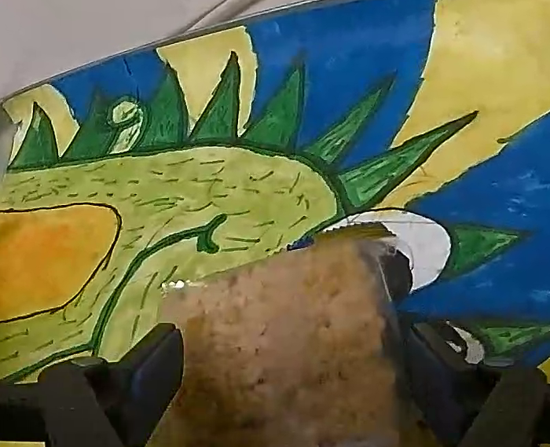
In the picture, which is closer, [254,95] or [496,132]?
[496,132]

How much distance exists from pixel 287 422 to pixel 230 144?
16.2cm

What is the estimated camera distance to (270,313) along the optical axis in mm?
176

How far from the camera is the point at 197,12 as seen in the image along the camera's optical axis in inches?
14.38

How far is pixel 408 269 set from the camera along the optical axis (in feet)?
0.632

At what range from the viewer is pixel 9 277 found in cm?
27.2

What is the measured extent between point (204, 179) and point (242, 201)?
0.029 m

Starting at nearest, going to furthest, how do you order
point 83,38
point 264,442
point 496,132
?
point 264,442, point 496,132, point 83,38

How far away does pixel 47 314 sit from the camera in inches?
9.57

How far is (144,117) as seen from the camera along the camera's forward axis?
0.314 m

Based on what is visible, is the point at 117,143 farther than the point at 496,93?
Yes

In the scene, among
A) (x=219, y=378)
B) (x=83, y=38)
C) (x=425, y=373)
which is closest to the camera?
(x=425, y=373)

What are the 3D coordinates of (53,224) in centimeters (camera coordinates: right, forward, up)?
(-11.5, 29.0, -0.1)

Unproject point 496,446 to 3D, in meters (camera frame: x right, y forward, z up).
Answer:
(0.029, 0.070, -0.030)

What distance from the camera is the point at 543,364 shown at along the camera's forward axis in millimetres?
149

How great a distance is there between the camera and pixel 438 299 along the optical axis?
0.180 metres

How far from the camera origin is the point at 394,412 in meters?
0.139

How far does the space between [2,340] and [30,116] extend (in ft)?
0.547

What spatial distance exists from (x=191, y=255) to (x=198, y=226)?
1.6 cm

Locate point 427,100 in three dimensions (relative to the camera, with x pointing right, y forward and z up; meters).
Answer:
(0.067, 0.249, 0.054)

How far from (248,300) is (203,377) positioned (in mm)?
29

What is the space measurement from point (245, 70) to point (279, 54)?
0.065 feet
